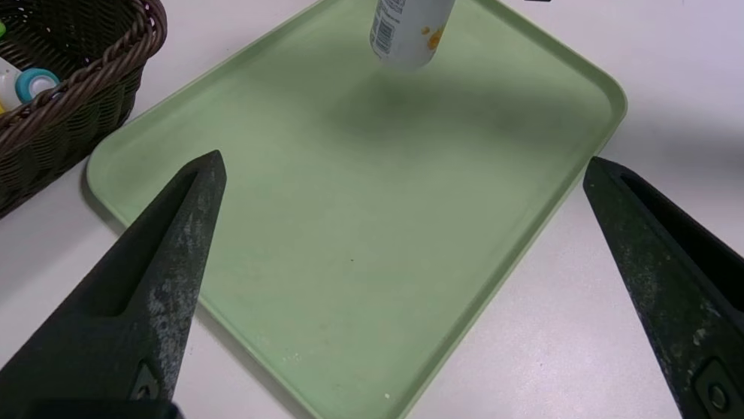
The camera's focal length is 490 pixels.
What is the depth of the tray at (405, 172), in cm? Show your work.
Real size ~ 27.2 cm
Edges: (219, 65), (503, 279)
Size in the image = sqrt((503 - 219)**2 + (279 - 65)**2) = 356 px
Distance from the camera = focal length * real size / size in the image = 490 * 27.2 / 356 = 37.4 cm
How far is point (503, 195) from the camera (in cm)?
37.3
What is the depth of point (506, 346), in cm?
31.8
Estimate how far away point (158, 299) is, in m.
0.080
